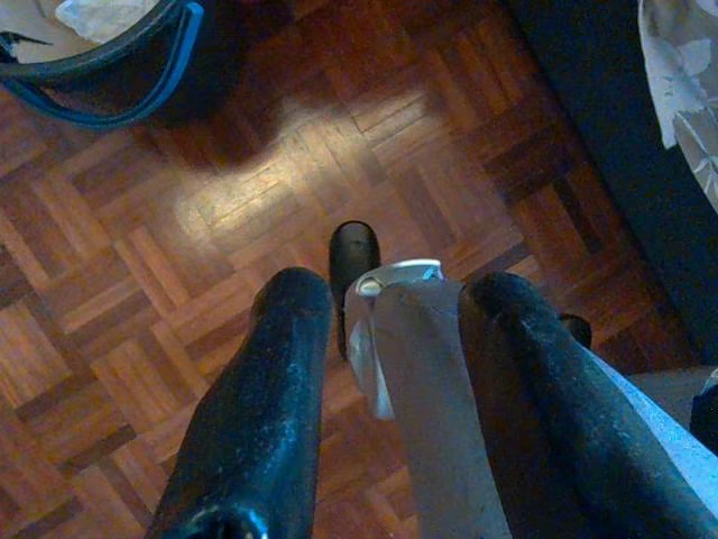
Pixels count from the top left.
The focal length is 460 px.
how far between the bin @ 102,57 and point 467,289
I need it in centimetres. Answer in JSON. -> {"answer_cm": 34.8}
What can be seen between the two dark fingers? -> A grey object with a shiny silver rim
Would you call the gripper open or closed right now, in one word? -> Open
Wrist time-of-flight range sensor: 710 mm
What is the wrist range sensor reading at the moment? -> The wrist range sensor reads 710 mm.
Find the distance between the bin @ 102,57 and the camera. I need it in centimetres. Answer in JSON. -> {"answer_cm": 33.0}
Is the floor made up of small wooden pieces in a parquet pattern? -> Yes, it's parquet
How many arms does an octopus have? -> An octopus has eight arms.
